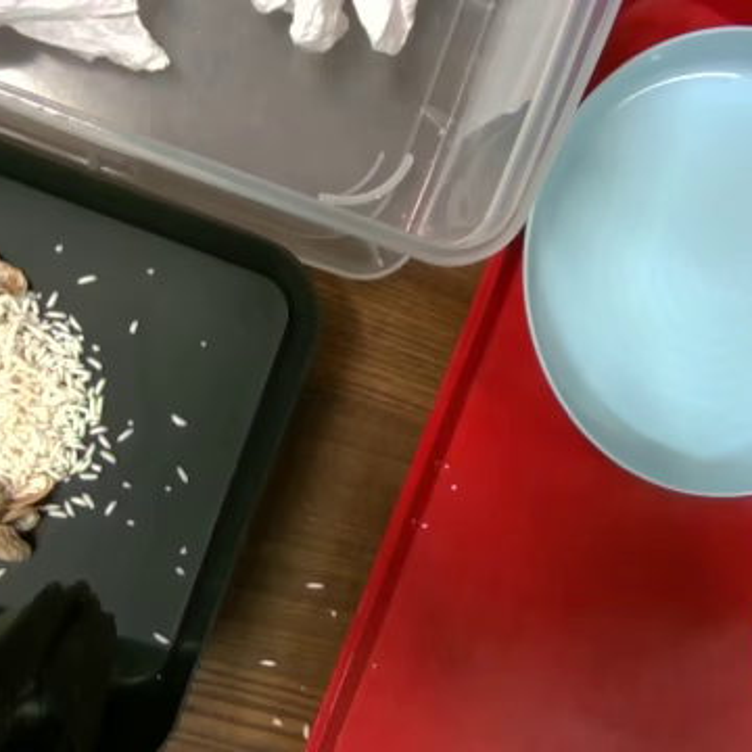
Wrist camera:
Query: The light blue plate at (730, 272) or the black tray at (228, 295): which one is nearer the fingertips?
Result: the black tray
